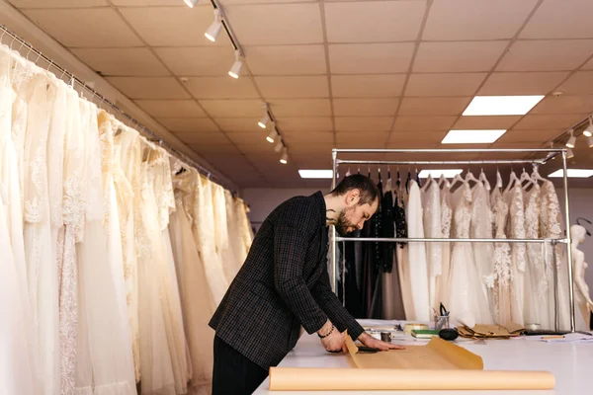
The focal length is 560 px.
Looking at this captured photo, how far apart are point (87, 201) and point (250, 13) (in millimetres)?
1577

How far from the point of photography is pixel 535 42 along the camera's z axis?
3764 mm

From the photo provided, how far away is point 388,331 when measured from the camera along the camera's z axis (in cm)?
259

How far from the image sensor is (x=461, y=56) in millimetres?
4012

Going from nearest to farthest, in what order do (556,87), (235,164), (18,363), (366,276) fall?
(18,363), (366,276), (556,87), (235,164)

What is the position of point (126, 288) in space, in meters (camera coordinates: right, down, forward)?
(-0.90, 0.49, 2.98)

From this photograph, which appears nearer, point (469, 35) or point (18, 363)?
point (18, 363)

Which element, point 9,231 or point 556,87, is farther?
point 556,87

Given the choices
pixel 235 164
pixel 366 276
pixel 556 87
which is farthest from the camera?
pixel 235 164

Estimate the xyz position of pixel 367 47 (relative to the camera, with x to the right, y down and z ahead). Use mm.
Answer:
(491, -1041, 3908)

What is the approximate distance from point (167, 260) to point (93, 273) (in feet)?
3.59

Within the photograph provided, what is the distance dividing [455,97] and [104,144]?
3.20m

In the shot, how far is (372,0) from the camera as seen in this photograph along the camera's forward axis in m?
3.21

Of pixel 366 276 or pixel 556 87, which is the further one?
pixel 556 87

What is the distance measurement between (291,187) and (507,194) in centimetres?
694

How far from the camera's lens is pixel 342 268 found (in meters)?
4.03

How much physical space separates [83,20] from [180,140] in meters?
3.24

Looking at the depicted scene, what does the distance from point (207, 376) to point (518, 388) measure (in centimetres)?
284

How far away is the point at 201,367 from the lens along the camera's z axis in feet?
12.8

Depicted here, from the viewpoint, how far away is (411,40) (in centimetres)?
376

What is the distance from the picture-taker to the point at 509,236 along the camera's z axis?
363 centimetres

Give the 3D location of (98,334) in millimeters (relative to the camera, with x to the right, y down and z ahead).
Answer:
(-897, 619, 2543)

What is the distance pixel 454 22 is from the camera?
347 centimetres
